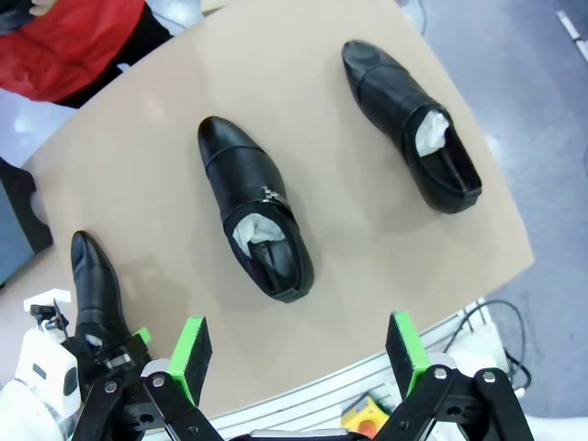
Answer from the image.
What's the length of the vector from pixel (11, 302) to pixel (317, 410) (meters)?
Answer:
About 0.710 m
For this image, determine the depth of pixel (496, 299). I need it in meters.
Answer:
About 1.256 m
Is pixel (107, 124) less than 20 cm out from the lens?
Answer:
No
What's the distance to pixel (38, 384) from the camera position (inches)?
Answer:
About 9.2 in
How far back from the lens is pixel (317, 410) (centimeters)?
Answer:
About 59.9 cm
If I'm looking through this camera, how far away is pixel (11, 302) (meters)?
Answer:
About 0.540 m
